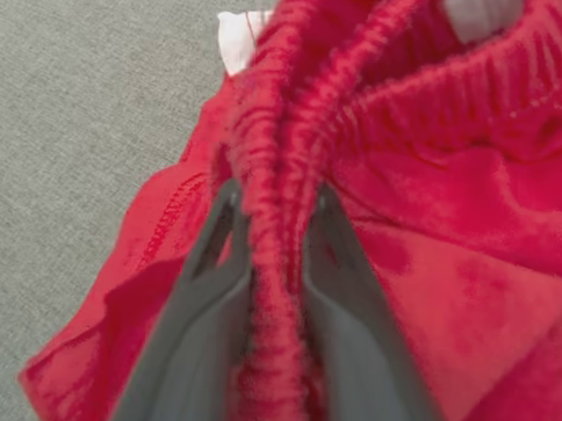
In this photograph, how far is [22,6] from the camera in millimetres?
278

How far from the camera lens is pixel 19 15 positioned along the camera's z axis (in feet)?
0.902

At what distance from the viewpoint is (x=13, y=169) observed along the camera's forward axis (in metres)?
0.233

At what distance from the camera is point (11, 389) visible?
0.643 feet

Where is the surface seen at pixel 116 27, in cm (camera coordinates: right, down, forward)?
(-7.5, -8.4, 25.2)

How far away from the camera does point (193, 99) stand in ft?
0.727

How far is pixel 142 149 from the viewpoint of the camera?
21.9 centimetres

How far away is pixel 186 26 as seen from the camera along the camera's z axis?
0.241 m

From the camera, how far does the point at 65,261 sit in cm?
20.8

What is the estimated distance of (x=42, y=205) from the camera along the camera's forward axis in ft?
0.725
